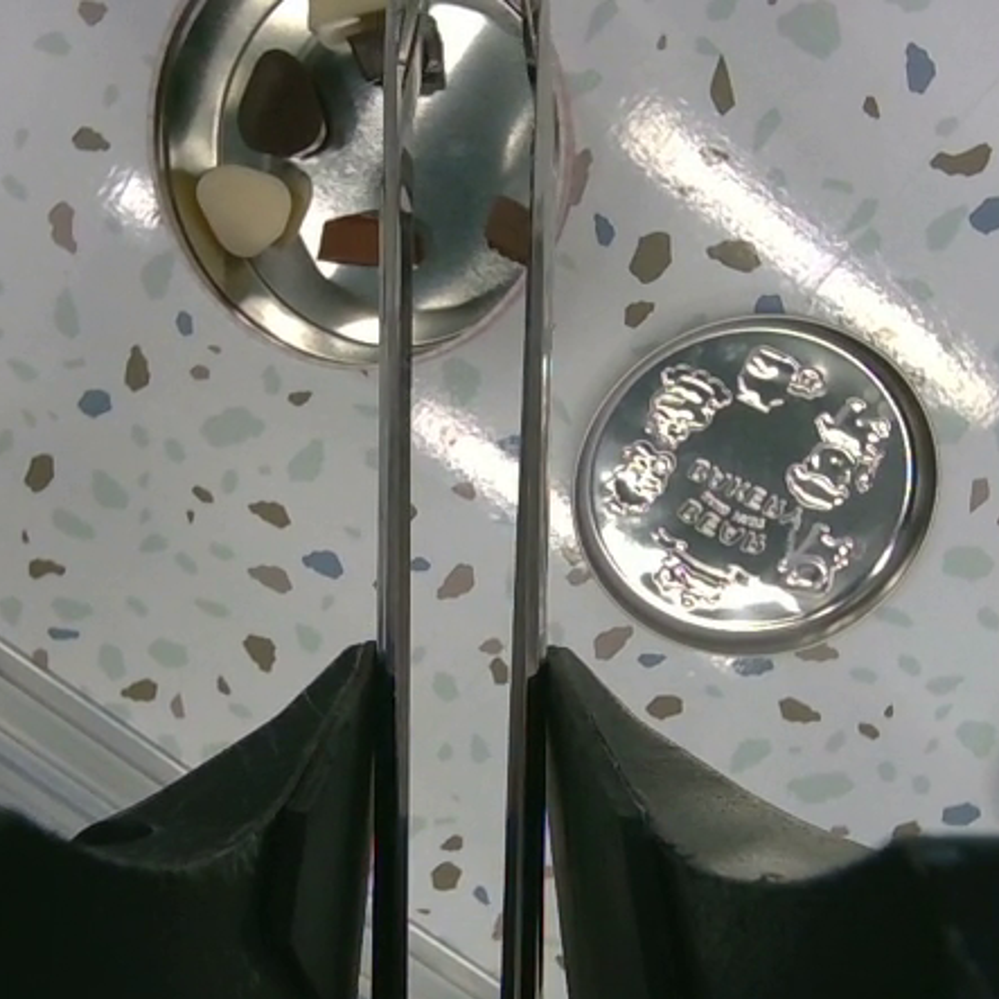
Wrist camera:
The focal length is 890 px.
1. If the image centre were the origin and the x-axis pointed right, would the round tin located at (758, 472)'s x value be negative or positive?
positive
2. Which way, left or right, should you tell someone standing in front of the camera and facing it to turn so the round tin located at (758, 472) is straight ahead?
left
